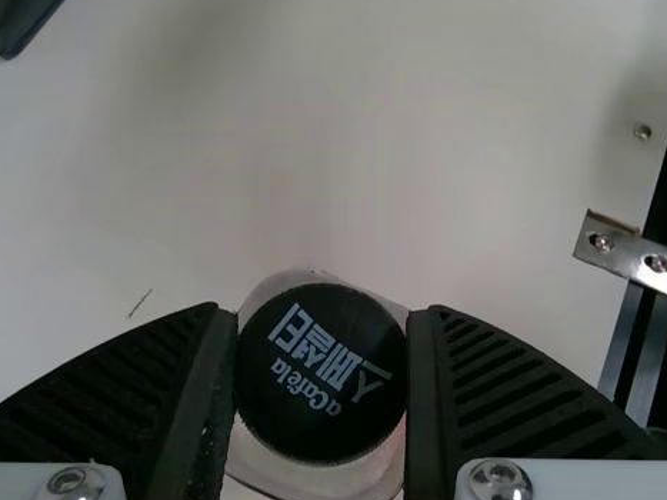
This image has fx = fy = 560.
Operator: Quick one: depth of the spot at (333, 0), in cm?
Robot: 43.5 centimeters from the camera.
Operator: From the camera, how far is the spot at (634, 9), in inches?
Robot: The spot at (634, 9) sits about 17.0 inches away.
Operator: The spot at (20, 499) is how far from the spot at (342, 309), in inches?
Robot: I'd say 2.7 inches.
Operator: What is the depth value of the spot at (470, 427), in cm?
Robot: Somewhere near 8.4 centimeters.
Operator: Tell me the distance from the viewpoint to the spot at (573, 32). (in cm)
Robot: Roughly 42.3 centimeters from the viewpoint.
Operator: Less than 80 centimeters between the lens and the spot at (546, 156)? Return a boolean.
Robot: true
